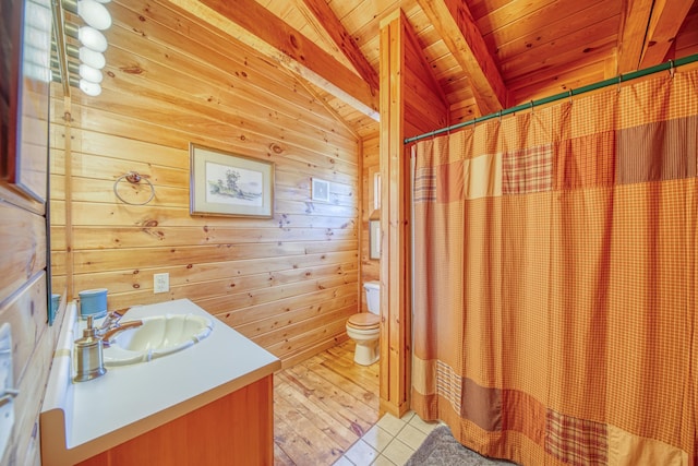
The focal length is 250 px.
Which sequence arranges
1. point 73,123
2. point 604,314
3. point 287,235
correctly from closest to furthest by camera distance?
point 604,314
point 73,123
point 287,235

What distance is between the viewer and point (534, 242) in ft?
3.74

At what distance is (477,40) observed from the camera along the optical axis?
5.05 ft

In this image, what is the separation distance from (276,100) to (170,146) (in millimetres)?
943

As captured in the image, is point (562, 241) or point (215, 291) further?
point (215, 291)

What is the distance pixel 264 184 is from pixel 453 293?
1588 millimetres

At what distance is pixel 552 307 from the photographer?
3.53 ft

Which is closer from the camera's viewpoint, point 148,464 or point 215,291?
point 148,464

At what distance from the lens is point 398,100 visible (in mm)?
1531

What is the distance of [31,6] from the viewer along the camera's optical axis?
16.4 inches

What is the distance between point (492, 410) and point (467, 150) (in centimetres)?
131

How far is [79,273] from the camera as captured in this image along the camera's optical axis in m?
1.29

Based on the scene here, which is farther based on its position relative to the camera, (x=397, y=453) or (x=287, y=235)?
(x=287, y=235)

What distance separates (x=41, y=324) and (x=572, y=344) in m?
1.74

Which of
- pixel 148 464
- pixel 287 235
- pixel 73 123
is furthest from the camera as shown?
pixel 287 235

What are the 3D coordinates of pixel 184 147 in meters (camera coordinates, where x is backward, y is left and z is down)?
(-1.64, 1.08, -0.56)

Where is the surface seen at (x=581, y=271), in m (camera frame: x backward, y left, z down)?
(-1.02, -0.95, 0.16)

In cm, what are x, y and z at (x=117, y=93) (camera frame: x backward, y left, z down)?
(-140, 130, -78)

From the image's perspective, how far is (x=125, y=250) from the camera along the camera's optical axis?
142 centimetres

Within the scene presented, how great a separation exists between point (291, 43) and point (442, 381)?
211cm

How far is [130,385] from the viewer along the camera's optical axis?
28.8 inches

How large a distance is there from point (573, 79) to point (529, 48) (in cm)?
37

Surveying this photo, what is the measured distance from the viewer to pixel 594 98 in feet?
3.22
